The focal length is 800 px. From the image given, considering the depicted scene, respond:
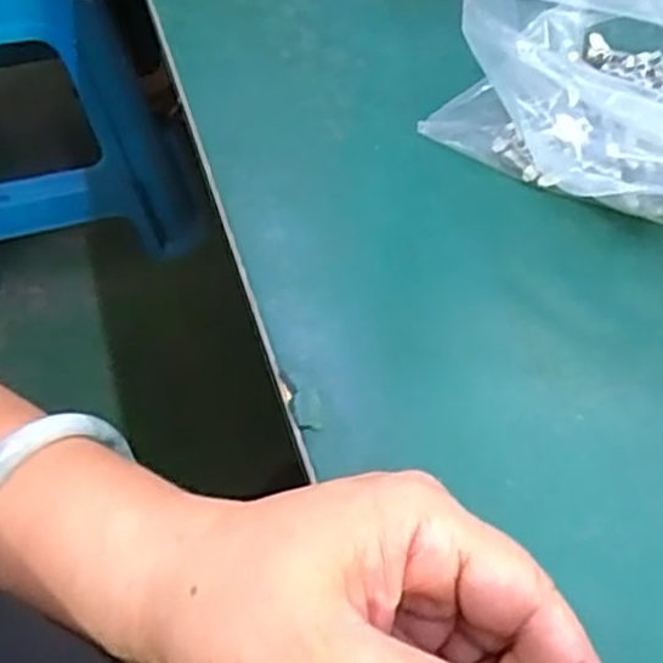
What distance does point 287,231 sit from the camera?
1.227 feet

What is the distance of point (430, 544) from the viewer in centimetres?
20.3

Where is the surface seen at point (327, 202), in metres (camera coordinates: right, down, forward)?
(-0.002, -0.063, 0.385)

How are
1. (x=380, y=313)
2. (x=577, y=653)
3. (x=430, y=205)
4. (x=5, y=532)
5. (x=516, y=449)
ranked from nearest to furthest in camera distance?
(x=577, y=653)
(x=5, y=532)
(x=516, y=449)
(x=380, y=313)
(x=430, y=205)

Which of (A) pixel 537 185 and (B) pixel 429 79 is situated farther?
(B) pixel 429 79

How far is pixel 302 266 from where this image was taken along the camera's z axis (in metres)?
0.362

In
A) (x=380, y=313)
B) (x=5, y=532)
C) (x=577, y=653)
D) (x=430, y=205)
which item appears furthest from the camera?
(x=430, y=205)

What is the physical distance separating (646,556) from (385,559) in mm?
132

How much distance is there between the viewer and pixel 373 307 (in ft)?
1.143

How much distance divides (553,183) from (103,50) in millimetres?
853

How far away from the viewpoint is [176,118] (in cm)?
118.7

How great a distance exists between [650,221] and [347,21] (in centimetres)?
22.3

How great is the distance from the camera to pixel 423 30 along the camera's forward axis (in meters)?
0.463

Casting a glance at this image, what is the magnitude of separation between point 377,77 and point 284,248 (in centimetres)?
13.5

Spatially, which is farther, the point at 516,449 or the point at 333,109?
the point at 333,109

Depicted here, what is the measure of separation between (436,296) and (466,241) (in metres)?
0.037

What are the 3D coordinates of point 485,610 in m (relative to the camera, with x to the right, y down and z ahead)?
(0.038, 0.067, 0.203)

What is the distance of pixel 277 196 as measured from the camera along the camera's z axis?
0.387 m

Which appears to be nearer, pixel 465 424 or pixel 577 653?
pixel 577 653

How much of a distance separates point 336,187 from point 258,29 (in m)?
0.135

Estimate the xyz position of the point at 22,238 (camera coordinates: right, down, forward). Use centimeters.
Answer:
(-43.1, -13.7, 119.1)

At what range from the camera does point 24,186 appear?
1137 mm

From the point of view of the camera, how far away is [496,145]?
1.287ft
